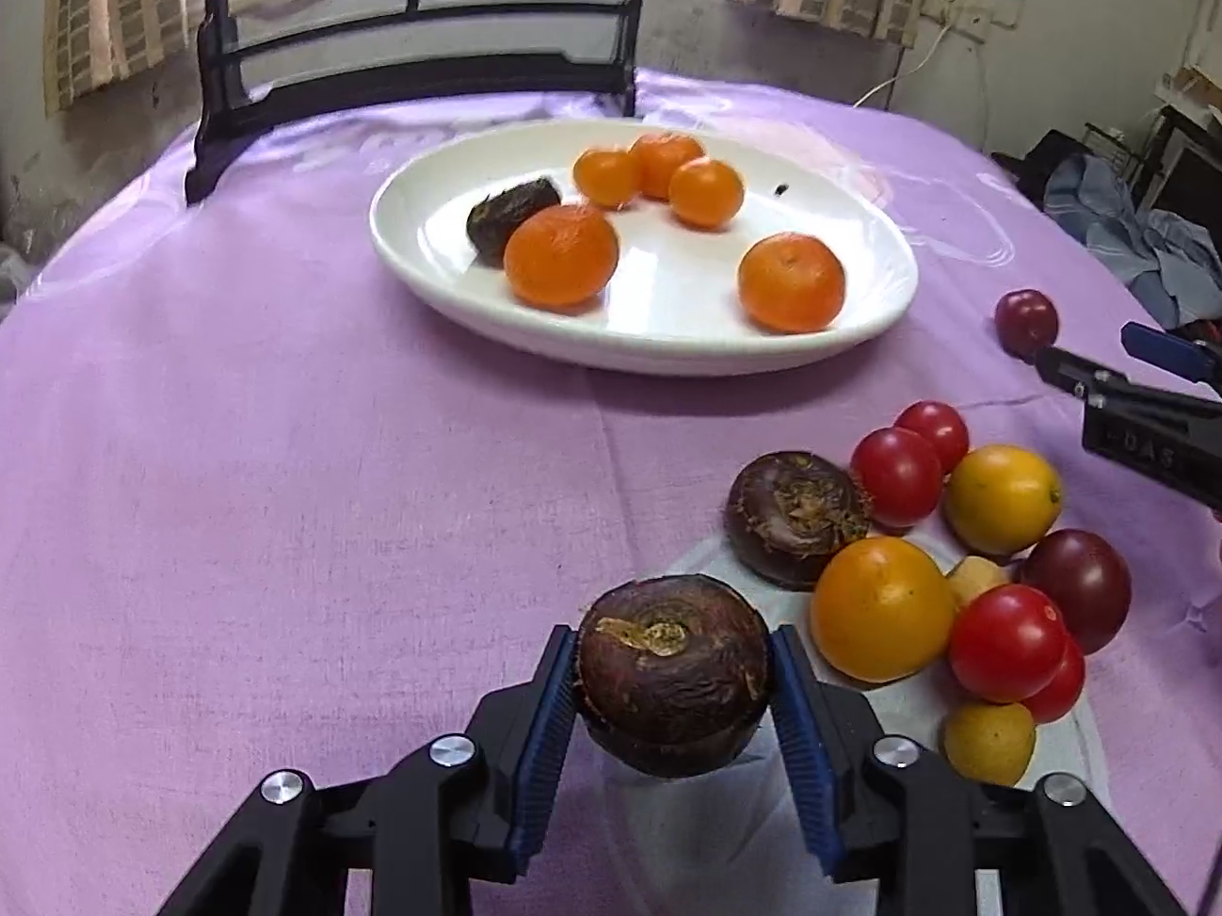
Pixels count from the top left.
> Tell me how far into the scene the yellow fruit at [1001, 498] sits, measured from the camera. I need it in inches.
Roughly 6 in
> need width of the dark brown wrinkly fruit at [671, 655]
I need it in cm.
Roughly 4 cm
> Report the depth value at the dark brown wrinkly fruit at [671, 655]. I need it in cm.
Roughly 10 cm
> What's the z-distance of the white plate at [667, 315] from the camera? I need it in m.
Roughly 0.22 m
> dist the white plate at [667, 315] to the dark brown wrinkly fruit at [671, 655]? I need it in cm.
Roughly 16 cm
